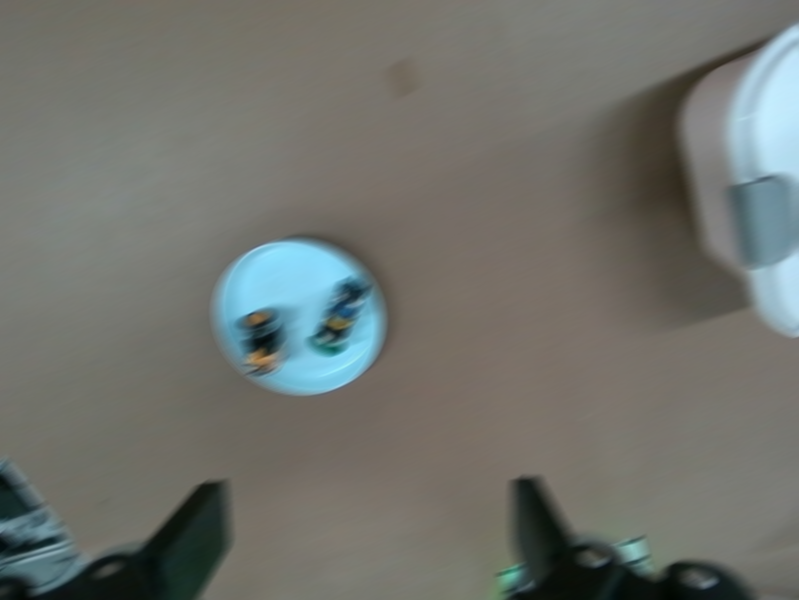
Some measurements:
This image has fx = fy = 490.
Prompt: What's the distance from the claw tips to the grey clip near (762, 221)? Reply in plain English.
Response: 33.4 cm, roughly.

